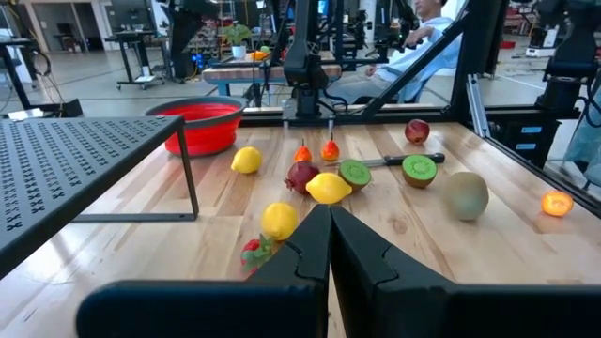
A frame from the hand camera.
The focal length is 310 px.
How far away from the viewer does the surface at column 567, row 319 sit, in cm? 3.5 centimetres
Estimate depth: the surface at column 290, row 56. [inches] 26.5 inches
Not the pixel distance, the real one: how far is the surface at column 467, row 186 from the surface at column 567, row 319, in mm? 380 millimetres
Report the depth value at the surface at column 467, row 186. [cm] 37.4 centimetres
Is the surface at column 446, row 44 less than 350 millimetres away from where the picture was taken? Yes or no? no
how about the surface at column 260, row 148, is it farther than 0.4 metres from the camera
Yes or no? yes
